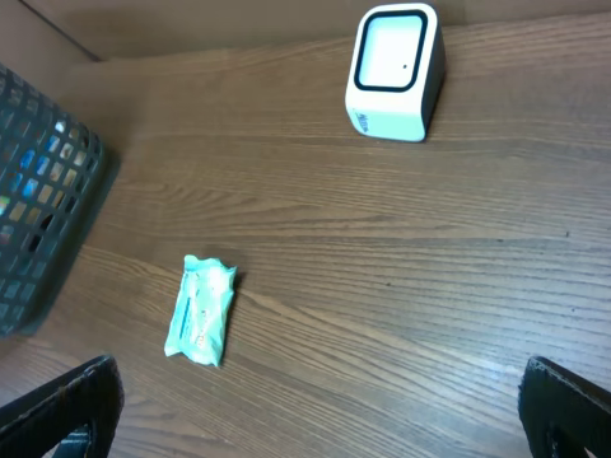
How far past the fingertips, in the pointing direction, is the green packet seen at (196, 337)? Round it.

Approx. 31 cm.

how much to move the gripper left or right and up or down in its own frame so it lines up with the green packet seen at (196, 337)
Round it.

15 cm left; 25 cm down.

